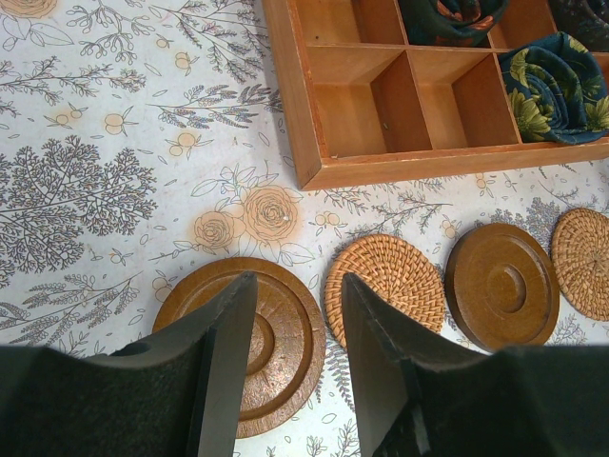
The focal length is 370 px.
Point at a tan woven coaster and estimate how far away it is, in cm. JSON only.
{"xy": [580, 240], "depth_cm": 34.6}
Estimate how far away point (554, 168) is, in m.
0.362
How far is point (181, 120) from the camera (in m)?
0.259
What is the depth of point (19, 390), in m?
0.032
